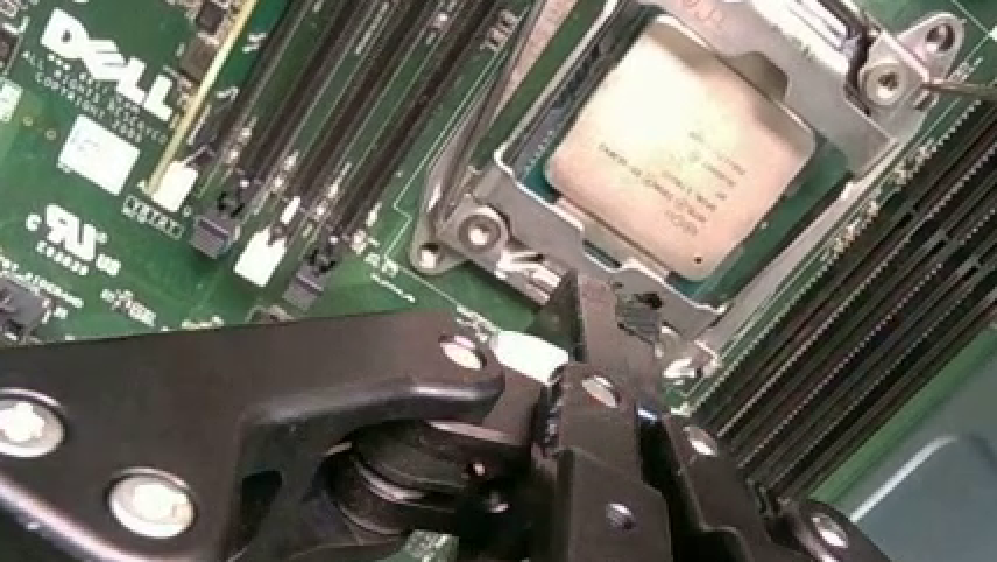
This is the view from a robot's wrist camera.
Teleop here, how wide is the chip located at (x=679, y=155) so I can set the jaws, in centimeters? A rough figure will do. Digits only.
4
